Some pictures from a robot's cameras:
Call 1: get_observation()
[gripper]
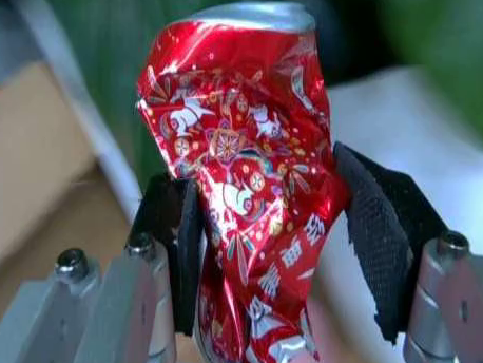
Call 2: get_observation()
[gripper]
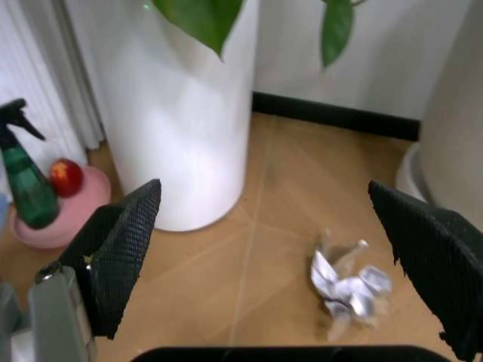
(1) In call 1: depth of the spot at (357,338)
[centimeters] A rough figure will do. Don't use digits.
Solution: sixty-four centimetres
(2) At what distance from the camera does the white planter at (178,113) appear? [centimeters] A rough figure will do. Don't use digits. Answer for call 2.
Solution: forty-six centimetres
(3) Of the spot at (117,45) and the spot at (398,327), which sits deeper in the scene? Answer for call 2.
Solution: the spot at (398,327)
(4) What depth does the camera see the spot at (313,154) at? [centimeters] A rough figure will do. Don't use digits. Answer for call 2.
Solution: eighty-three centimetres
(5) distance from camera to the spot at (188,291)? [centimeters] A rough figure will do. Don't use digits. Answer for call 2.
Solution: fifty-four centimetres
